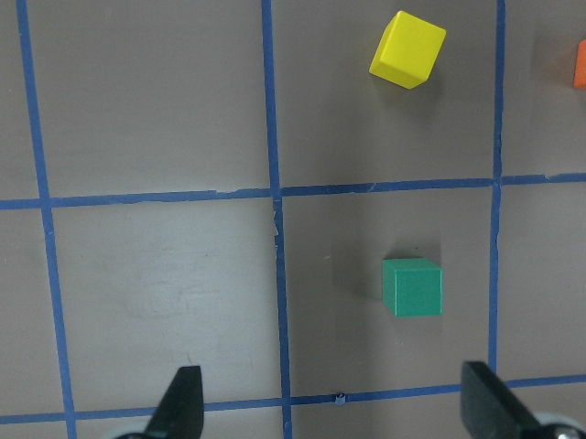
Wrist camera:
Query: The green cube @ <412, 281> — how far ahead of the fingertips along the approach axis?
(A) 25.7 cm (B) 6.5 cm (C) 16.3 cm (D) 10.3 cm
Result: A
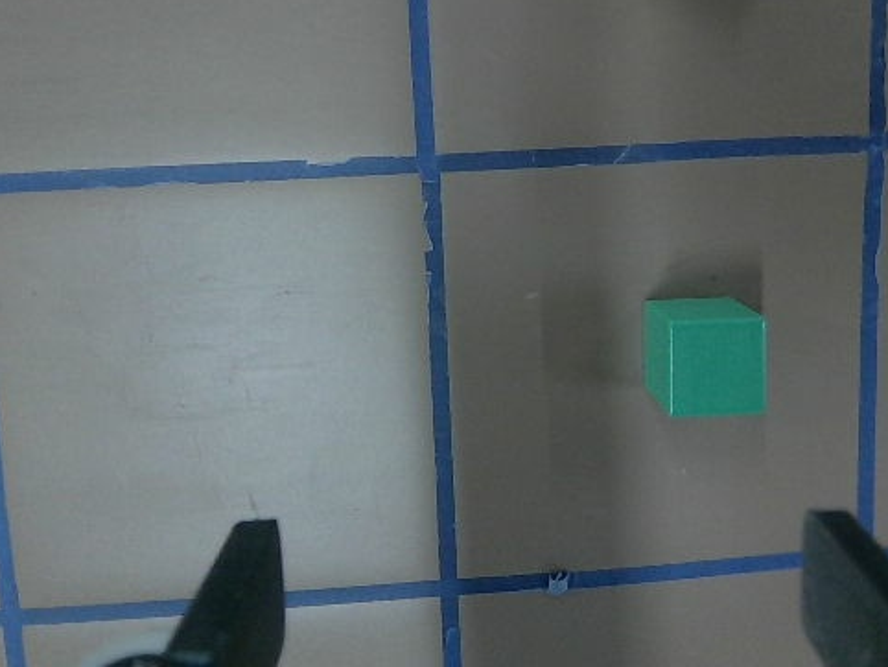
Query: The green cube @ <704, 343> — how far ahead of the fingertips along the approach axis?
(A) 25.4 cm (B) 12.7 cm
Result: A
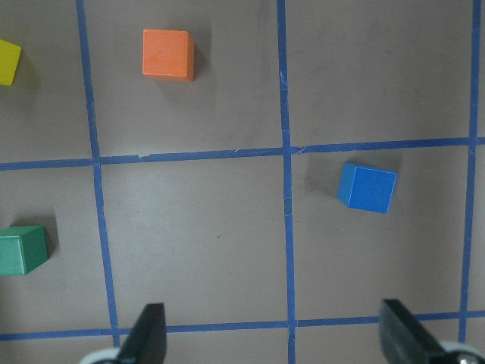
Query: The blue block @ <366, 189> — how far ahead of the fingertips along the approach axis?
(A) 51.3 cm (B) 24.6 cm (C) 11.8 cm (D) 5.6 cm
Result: B
